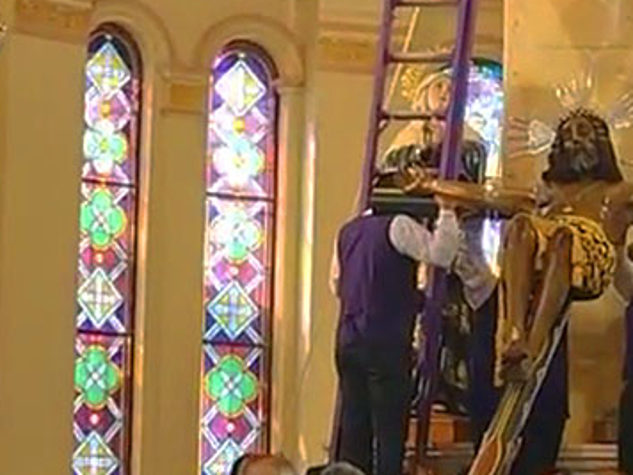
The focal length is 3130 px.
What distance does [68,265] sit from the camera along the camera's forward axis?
1989cm

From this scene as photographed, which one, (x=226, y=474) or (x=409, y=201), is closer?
(x=409, y=201)

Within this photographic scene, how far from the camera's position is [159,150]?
20.7 metres

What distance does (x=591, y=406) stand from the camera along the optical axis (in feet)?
50.2

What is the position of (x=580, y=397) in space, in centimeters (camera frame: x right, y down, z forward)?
(129, 79, 1530)

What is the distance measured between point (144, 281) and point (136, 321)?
0.86 feet

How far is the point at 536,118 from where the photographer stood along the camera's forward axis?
1627 centimetres

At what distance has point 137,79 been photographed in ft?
68.4

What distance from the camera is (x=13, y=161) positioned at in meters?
19.6

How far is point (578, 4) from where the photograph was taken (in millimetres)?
16476

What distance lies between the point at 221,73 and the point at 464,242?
713 cm

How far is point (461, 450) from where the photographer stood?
14.8 m

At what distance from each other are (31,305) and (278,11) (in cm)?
287

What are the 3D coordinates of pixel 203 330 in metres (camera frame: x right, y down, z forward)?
(-0.75, 0.61, 20.89)

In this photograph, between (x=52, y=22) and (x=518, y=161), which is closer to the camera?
(x=518, y=161)

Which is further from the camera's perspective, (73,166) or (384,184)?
(73,166)

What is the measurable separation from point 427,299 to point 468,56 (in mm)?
1390

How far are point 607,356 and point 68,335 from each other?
214 inches

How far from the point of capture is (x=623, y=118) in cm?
1613

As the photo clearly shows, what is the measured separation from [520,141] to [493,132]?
526 cm

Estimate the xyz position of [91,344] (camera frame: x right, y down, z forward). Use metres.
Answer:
(-1.46, 0.69, 20.45)
